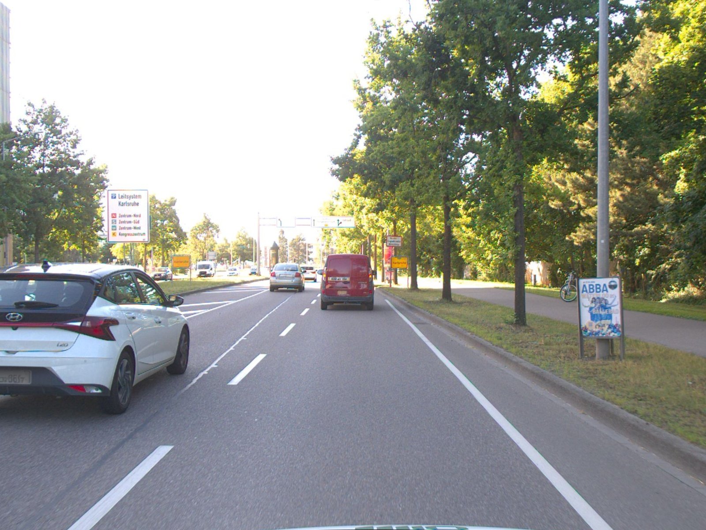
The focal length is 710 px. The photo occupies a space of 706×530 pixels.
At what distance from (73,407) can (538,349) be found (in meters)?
7.53

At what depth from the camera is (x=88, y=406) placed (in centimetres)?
624

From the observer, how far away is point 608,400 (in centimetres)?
728

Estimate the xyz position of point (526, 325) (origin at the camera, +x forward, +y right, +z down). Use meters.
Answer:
(15.49, 3.80, 1.25)

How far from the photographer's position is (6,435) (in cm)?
625

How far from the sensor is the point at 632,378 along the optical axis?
343 inches

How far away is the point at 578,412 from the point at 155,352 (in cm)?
473

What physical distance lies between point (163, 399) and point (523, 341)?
6763 mm

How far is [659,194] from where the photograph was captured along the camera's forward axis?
26691 mm

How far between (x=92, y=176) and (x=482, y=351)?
159 ft

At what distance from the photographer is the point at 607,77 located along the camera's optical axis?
35.7 ft

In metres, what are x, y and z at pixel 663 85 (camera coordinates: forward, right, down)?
(16.08, 7.11, -3.91)

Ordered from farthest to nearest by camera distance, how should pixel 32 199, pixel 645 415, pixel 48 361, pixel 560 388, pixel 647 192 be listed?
pixel 32 199
pixel 647 192
pixel 560 388
pixel 645 415
pixel 48 361

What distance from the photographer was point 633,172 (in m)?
28.4

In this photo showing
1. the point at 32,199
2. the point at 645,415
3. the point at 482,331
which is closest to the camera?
the point at 645,415

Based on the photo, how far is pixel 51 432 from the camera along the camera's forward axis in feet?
20.5

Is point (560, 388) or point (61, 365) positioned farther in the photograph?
point (560, 388)

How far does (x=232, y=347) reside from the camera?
12.6 meters

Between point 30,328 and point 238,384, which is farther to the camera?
point 238,384

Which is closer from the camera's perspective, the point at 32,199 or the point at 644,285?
the point at 644,285

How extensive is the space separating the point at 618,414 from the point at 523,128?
987 centimetres

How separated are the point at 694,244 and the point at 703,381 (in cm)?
1082

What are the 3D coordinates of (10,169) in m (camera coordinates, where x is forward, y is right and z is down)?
(45.65, -21.64, -5.76)
